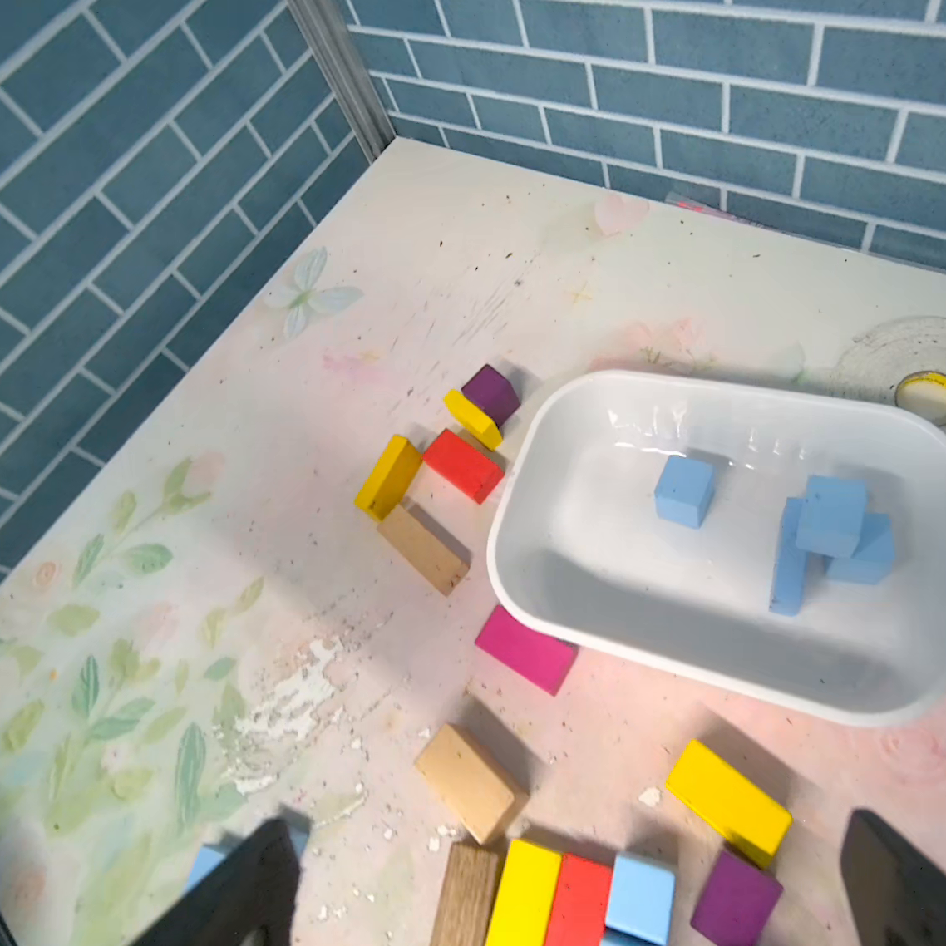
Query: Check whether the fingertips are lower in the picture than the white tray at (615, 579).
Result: Yes.
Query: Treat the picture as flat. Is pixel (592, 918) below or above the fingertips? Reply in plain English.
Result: Pixel (592, 918) appears below the fingertips in the picture.
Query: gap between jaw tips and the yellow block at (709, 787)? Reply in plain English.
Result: Measured at the fingertips, my distance to the yellow block at (709, 787) is 223 millimeters.
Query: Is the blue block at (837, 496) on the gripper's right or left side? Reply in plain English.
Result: In the photo, the blue block at (837, 496) is found to the right of the gripper.
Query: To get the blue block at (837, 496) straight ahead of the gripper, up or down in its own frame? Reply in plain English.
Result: For pointing at the blue block at (837, 496), the required vertical shift in gripper coordinates is down.
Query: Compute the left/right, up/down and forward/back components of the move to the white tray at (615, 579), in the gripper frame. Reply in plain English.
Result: Measured from the fingertips in the gripper frame, the white tray at (615, 579) lies 38 millimeters to the right, 112 millimeters down and 253 millimeters forward.
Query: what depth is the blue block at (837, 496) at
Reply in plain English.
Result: Along the camera's viewing axis, the blue block at (837, 496) is 299 millimeters out.
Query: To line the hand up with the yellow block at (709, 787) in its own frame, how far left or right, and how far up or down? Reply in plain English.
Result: To center the yellow block at (709, 787) on the tool axis, the gripper moves 78 millimeters to the right and 156 millimeters down.
